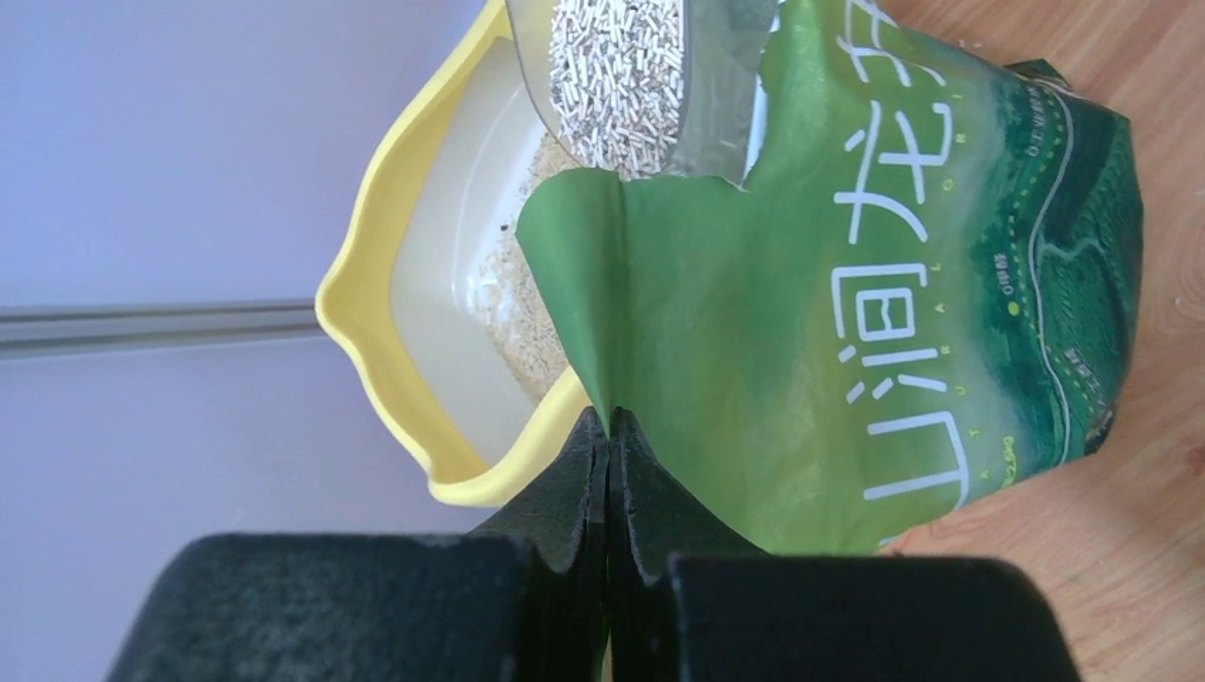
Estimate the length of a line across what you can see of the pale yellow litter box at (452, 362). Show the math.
True size ~ 27.7 cm
Edges: (411, 104), (476, 505)
Apparent size = sqrt((476 - 411)**2 + (505 - 104)**2) = 406 px
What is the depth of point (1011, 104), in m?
0.193
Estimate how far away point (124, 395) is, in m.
0.497
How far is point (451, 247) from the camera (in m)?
0.565
